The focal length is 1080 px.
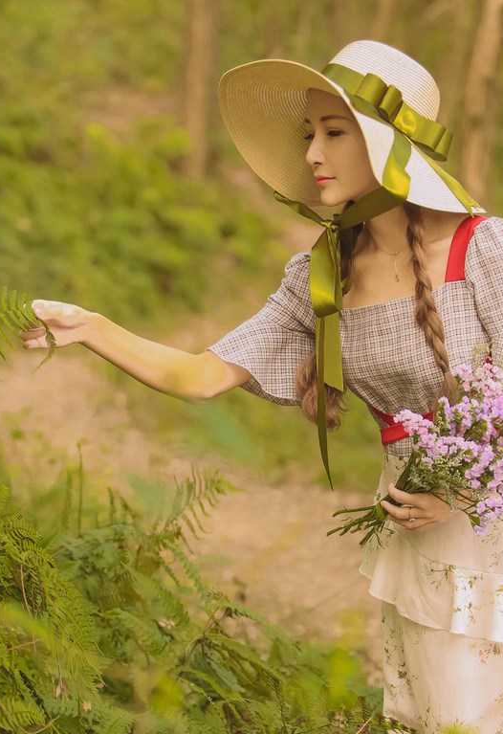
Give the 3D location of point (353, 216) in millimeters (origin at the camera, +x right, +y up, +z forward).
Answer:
(259, 381, 2750)

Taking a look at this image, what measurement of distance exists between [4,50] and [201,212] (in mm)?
2864

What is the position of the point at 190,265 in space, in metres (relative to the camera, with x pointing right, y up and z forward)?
(-0.62, 1.04, 11.14)

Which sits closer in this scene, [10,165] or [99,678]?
[99,678]

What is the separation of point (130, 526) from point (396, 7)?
17417 millimetres

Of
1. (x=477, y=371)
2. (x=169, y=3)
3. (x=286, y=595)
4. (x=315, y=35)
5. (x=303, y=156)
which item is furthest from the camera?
(x=315, y=35)

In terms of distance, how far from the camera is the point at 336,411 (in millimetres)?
2864

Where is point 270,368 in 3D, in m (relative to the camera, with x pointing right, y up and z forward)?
(0.05, -0.01, 2.95)

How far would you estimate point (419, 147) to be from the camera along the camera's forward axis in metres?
2.82

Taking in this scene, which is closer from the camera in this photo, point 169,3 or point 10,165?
point 10,165

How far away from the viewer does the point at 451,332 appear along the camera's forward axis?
272 cm

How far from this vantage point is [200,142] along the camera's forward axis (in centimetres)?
1262

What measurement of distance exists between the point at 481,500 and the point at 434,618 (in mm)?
460

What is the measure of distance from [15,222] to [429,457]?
26.3 feet

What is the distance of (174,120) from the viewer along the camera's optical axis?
12.9 m

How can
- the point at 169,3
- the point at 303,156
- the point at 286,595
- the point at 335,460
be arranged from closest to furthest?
the point at 303,156 → the point at 286,595 → the point at 335,460 → the point at 169,3

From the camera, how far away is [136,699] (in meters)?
2.68

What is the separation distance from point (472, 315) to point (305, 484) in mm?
5653

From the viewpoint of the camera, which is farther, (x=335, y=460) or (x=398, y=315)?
(x=335, y=460)

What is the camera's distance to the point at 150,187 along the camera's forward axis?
1151 centimetres

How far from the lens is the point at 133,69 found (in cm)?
1563

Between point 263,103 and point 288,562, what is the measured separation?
4150 mm

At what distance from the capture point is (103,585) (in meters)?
3.19
